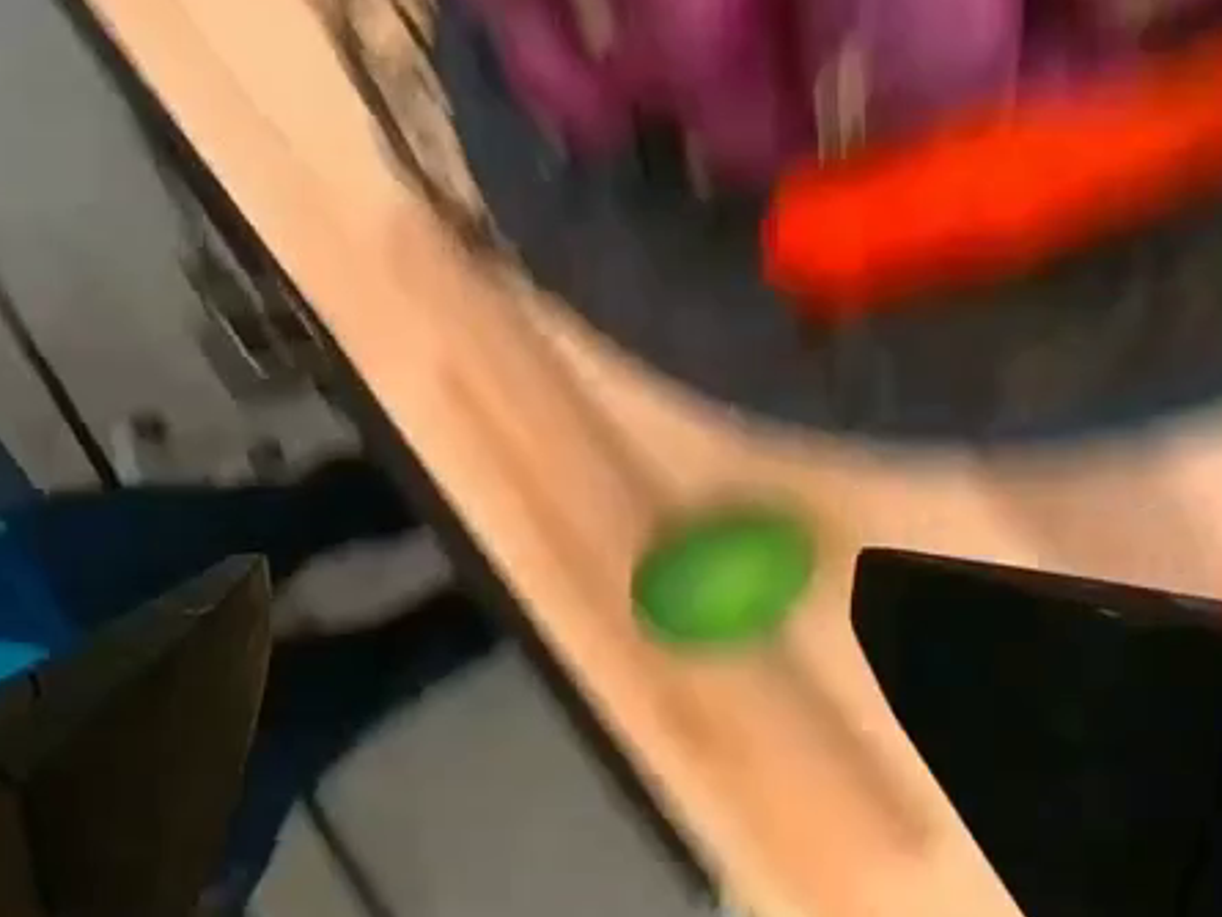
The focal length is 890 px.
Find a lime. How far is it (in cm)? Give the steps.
Location: (720, 580)
Edges: (632, 585), (810, 570)
Size in pixels = √((810 - 632)² + (585 - 570)²) = 179 px
Real size ≈ 6.2 cm
Depth = focal length × real size / size in pixels = 890 × 6.2 / 179 = 30.8 cm
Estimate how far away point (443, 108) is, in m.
0.375
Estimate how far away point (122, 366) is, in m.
2.047
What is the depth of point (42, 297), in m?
2.186
